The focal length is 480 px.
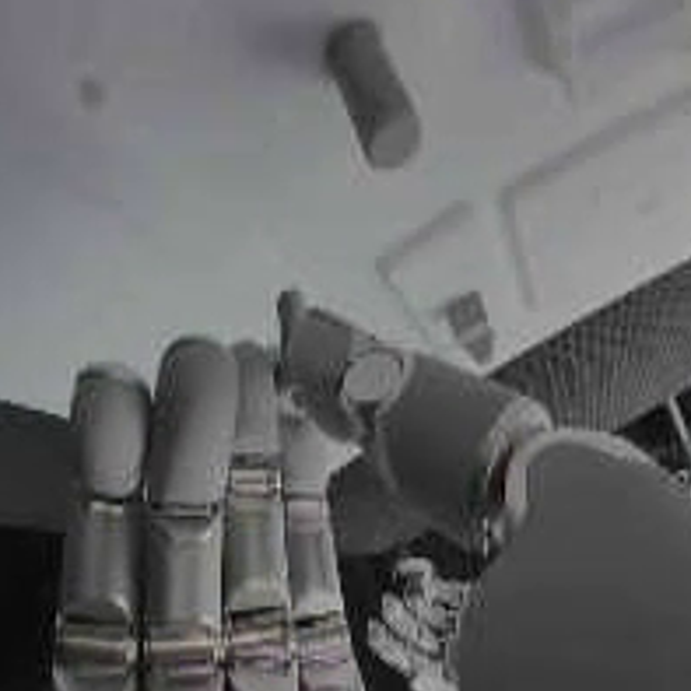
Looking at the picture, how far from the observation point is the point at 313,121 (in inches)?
6.55

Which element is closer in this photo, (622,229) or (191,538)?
(191,538)

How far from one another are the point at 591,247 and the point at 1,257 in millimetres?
293

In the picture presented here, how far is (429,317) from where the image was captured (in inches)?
10.89

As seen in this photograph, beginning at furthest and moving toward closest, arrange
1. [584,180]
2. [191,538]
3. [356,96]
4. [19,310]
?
[584,180]
[19,310]
[356,96]
[191,538]

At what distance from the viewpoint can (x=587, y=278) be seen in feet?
0.963

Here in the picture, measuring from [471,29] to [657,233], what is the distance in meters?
0.198

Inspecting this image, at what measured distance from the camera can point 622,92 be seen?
0.601ft

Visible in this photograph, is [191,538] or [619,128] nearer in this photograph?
[191,538]

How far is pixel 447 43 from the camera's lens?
0.156 meters

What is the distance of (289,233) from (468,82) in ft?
0.278

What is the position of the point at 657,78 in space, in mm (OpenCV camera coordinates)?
(132, -106, 179)

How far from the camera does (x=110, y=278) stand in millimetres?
180

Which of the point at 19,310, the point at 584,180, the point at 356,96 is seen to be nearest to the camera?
the point at 356,96

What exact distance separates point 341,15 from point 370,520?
50.7 cm

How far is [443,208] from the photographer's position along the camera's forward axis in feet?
0.708

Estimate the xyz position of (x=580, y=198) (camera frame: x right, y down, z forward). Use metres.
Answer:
(0.117, -0.067, 0.226)

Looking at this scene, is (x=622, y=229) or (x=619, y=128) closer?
(x=619, y=128)

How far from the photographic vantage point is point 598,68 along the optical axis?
0.567 feet

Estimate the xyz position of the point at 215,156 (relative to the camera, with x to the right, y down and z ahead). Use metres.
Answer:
(-0.045, -0.054, 0.162)

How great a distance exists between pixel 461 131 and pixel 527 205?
2.28 inches

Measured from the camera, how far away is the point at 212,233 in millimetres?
186

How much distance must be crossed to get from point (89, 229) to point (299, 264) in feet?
0.296
